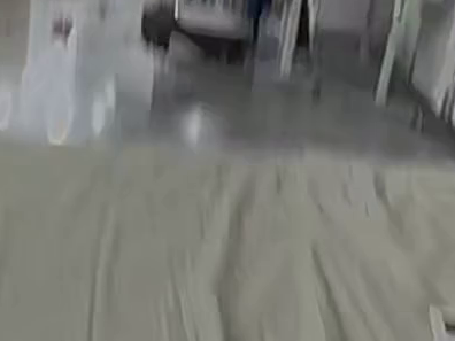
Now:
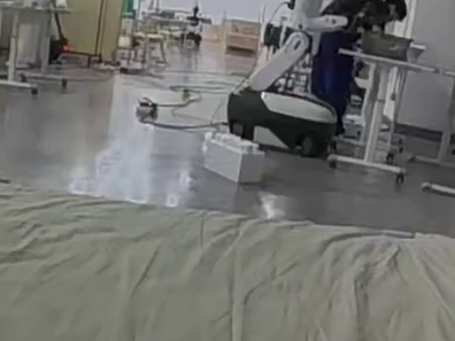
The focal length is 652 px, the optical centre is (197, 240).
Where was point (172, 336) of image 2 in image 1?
[36, 278]
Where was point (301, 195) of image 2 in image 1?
[216, 109]
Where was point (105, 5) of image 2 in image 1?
out of view
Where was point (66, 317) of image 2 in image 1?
out of view
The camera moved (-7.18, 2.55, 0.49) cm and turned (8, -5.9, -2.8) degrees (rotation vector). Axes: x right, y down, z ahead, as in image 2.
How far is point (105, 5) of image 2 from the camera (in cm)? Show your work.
In image 1: out of view, so can't triangulate
Depth: about 680.8 cm
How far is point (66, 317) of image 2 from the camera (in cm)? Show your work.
In image 1: out of view, so can't triangulate
Depth: about 62.5 cm
